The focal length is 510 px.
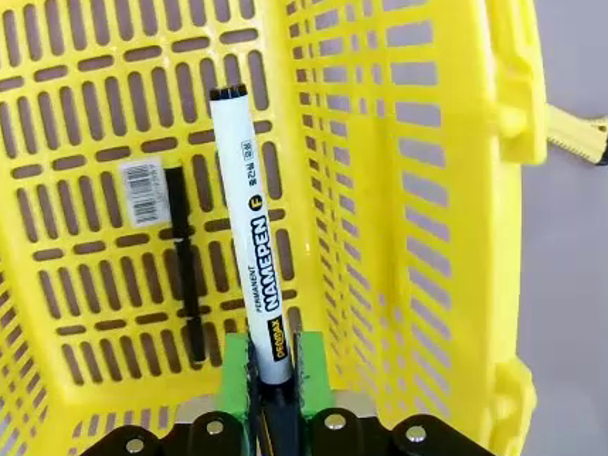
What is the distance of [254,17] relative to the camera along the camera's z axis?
0.890 feet

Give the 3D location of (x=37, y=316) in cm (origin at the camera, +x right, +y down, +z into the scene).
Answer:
(-17.0, 5.9, 29.6)

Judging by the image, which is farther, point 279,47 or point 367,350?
point 279,47

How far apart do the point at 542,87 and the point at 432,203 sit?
0.187ft

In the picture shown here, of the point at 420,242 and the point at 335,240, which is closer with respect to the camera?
the point at 420,242

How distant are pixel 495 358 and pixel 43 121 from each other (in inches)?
10.33

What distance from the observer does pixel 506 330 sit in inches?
5.59

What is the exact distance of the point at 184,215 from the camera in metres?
0.289

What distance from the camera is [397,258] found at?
0.195 metres

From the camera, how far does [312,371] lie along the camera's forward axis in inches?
5.28

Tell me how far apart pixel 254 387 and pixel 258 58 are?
200 millimetres

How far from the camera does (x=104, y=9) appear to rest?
0.255 m

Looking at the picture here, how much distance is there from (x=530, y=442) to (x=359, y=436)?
0.412 meters

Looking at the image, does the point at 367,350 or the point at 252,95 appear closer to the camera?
the point at 367,350

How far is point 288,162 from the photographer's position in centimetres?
29.9

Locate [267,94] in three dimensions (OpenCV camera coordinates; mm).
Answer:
(-20, -76, 286)

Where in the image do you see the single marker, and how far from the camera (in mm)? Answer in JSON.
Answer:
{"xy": [250, 231], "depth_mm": 131}

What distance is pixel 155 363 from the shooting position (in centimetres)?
32.3
